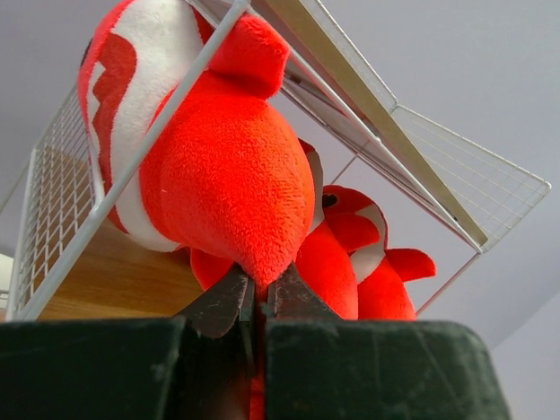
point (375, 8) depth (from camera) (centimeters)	46.8
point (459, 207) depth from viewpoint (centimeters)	25.7
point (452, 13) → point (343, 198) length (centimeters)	36.4
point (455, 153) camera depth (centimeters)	36.2
